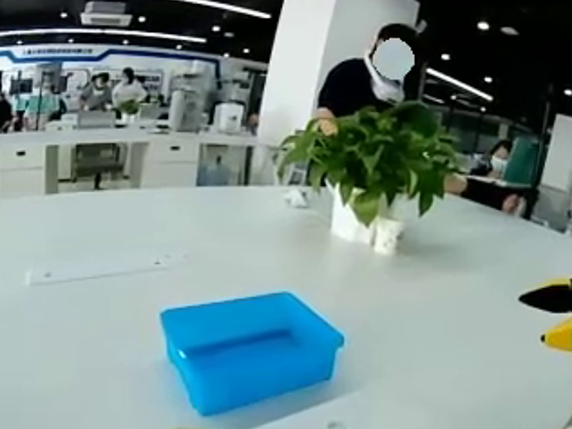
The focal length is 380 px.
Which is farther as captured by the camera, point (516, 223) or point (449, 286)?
point (516, 223)

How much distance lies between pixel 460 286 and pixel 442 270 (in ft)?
0.263

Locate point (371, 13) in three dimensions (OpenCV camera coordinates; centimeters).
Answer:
(71.2, -197.6, 330.1)

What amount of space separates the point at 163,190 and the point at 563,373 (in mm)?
1113

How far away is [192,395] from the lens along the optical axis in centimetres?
31.0

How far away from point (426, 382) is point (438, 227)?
0.843 meters

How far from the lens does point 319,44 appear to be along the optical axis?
10.739 ft

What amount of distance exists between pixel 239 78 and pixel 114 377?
6.035 metres

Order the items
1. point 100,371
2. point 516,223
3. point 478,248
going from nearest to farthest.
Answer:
point 100,371, point 478,248, point 516,223

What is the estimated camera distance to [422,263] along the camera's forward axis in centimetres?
79.3

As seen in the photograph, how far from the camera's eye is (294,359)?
1.147ft

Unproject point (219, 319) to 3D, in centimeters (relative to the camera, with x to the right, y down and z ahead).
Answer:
(-7.9, 11.7, 42.5)

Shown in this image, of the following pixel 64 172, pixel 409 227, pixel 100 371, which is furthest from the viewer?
pixel 64 172

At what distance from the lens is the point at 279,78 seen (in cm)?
377.5

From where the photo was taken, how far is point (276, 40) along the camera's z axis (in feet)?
12.784

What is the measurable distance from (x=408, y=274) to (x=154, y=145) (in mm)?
2557

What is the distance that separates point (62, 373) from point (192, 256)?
1.217 feet

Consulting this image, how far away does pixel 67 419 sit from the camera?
0.277 metres

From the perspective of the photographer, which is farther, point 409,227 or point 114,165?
point 114,165

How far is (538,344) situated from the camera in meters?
0.474

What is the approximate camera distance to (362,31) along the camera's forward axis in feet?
10.918

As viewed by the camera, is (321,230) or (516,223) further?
(516,223)

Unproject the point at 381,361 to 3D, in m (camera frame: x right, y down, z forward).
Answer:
(0.110, 0.175, 0.423)
